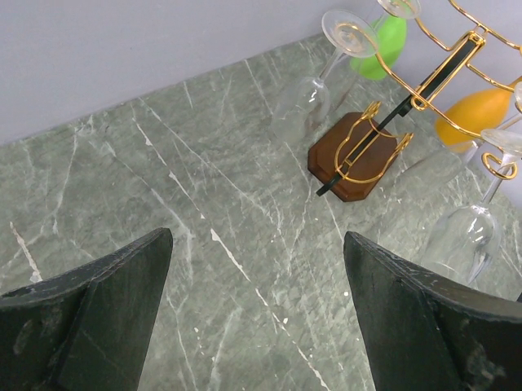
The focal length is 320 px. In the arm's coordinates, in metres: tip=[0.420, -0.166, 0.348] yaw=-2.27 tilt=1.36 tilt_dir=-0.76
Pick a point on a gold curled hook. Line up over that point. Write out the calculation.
Gold curled hook: at (488, 156)
Going straight down, the gripper lands at: (202, 319)
Offset right in the picture ≈ 0.262 m
Offset up in the picture ≈ 0.141 m
Picture right, in the arm's axes = (cos(yaw), sin(yaw)) = (cos(-2.27), sin(-2.27)) = (-0.644, -0.765)
Picture up, in the arm's axes = (-sin(yaw), cos(yaw)) = (0.765, -0.644)
Move = offset right * picture right + offset up * picture up = 0.262 * (-0.644, -0.765) + 0.141 * (0.765, -0.644) = (-0.061, -0.291) m
Goal = tip + move = (0.420, -0.166) + (-0.061, -0.291) = (0.359, -0.457) m
Distance to move = sqrt((-0.061)^2 + (-0.291)^2) = 0.297 m
Lined up to begin with (within 0.02 m)? 0.297 >= 0.02, so no
